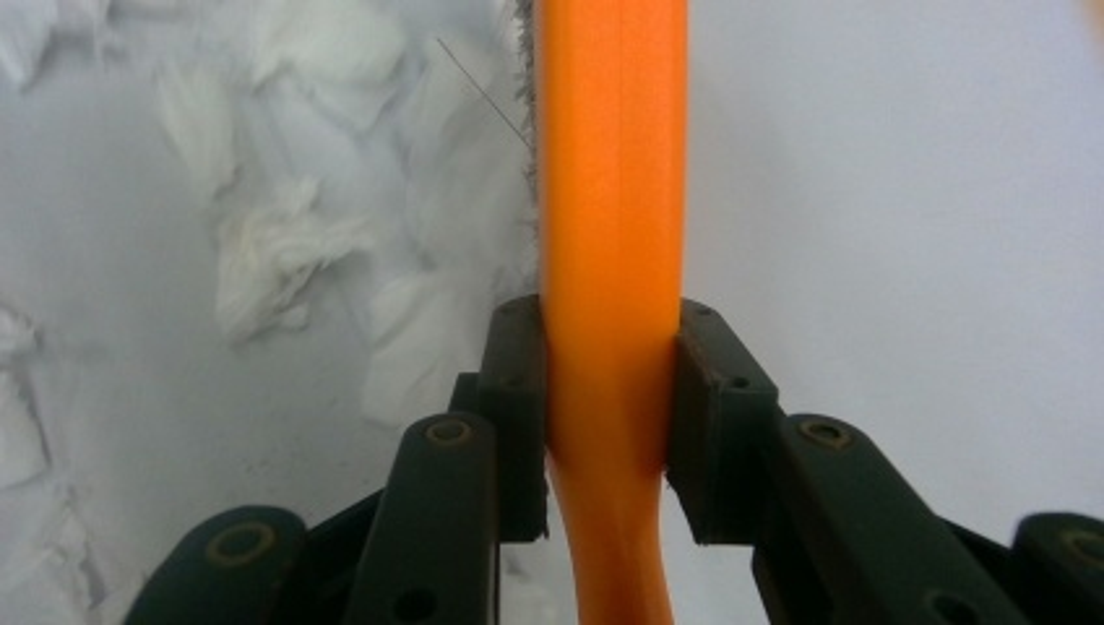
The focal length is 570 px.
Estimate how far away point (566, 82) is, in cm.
8.2
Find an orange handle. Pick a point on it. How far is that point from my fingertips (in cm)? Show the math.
Where the fingertips would meet: at (595, 345), depth: about 11.2 cm
Orange handle: at (610, 42), depth: about 8.0 cm
Forward = object depth - fingertip depth = 8.0 - 11.2 = -3.2 cm
Right of the fingertips: about 0.0 cm
Down from the fingertips: about -4.5 cm
Distance = sqrt(forward^2 + right^2 + down^2) = sqrt((-3.2)^2 + 0.0^2 + (-4.5)^2) = 5.5 cm
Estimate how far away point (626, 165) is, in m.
0.08
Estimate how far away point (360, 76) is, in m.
0.17
